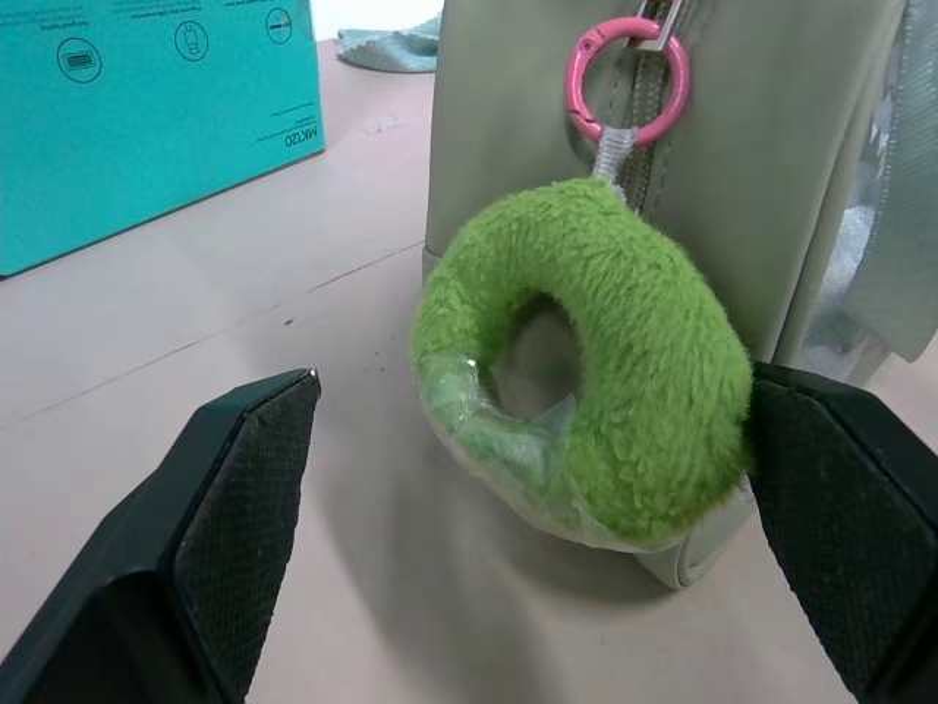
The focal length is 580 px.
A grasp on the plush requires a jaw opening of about 67mm.
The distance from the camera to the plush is 85mm.
